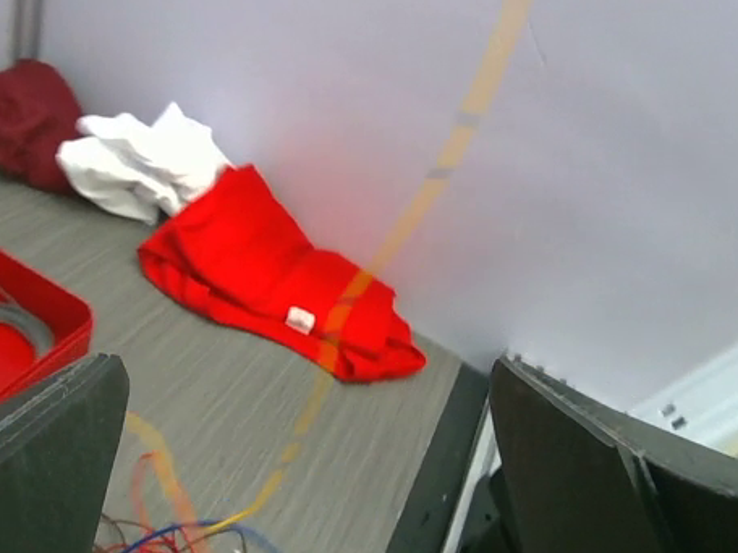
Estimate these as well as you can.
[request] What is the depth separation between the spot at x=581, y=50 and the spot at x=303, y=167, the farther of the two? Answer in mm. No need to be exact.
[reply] about 147 millimetres
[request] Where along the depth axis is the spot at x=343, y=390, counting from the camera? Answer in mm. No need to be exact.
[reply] about 616 millimetres
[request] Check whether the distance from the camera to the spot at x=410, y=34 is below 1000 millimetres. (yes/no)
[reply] yes
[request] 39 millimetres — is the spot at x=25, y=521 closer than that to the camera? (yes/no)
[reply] no
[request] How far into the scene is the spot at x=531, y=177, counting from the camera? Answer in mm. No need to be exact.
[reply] about 672 millimetres
